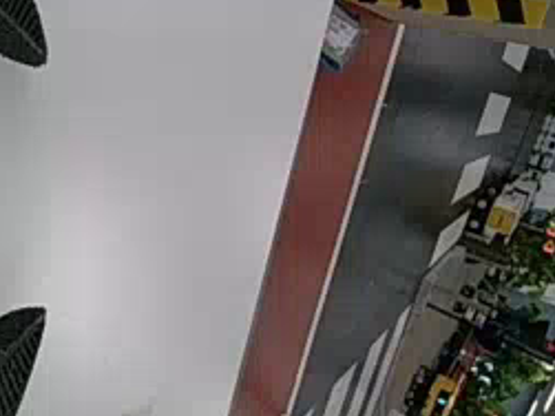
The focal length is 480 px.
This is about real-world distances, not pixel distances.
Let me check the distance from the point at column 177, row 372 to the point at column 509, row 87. Around 7.48m
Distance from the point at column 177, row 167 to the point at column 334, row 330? Around 3.77m
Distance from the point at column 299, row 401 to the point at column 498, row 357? Around 6.90m
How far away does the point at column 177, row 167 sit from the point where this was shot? Around 0.36m
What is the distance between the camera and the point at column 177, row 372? Around 0.48m
